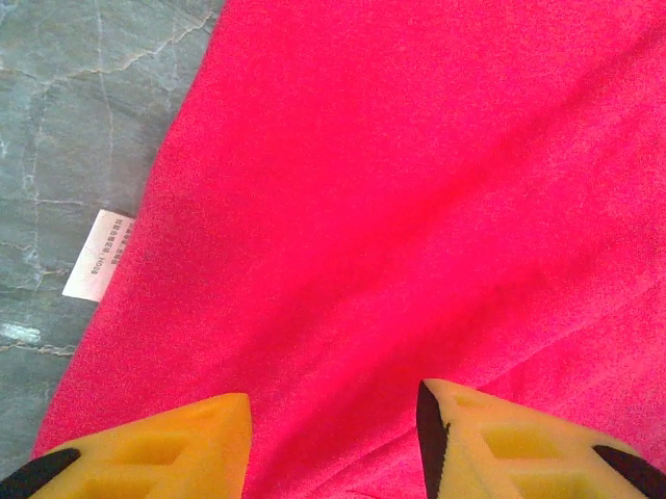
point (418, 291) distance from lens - 6.2 in
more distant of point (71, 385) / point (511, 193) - point (511, 193)
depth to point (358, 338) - 6.1 in
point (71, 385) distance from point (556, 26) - 8.3 in
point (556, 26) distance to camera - 5.9 in
